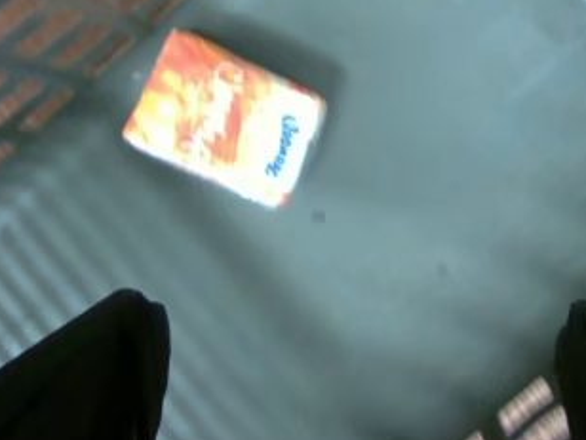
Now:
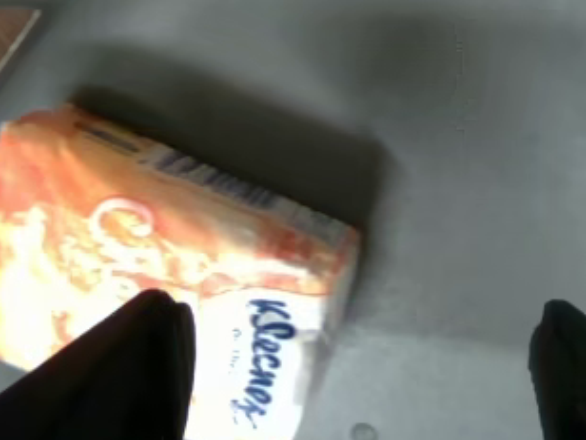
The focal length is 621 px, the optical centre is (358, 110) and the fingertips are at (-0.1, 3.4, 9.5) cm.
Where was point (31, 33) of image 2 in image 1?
out of view
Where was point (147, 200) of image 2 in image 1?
[240, 64]
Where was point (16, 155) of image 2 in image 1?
[180, 43]
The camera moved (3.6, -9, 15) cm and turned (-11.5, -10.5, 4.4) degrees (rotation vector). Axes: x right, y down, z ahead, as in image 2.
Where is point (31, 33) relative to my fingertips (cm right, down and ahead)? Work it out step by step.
Match in image 1: out of view, so can't triangulate
Depth by eye ≈ 13.0 cm
Right of the camera = (x - centre x) * depth / focal length = (31 - 358) * 13.0 / 621 = -6.8 cm
Down from the camera = (y - centre y) * depth / focal length = (33 - 110) * 13.0 / 621 = -1.6 cm
From the fingertips = (right, down, depth) - fingertips = (-6.8, -1.6, 13.0) - (-0.1, 3.4, 9.5) = (-6.7, -5.0, 3.5) cm
Between the fingers? no
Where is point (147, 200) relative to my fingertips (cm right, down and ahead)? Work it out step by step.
Match in image 1: (240, 64)
Lens distortion: small
Without the rotation = (240, 64) rotated by (11.5, 10.5, -4.4) degrees = (345, -58)
Shift in y = -58 - 200 = -258 px
Pixels from centre = -58 - 110 = -168 px
Depth = (focal length * move down - pixels from centre * move ahead) / shift = (621 * (-9) - (-168) * 15) / (-258) = (-5589 - (-2520)) / (-258) = -3069 / (-258) = 11.9 cm
Right of the camera = (x - centre x) * depth / focal length = (147 - 358) * 11.9 / 621 = -4.0 cm
Down from the camera = (y - centre y) * depth / focal length = (200 - 110) * 11.9 / 621 = 1.7 cm
From the fingertips = (right, down, depth) - fingertips = (-4.0, 1.7, 11.9) - (-0.1, 3.4, 9.5) = (-3.9, -1.7, 2.4) cm
Between the fingers? no
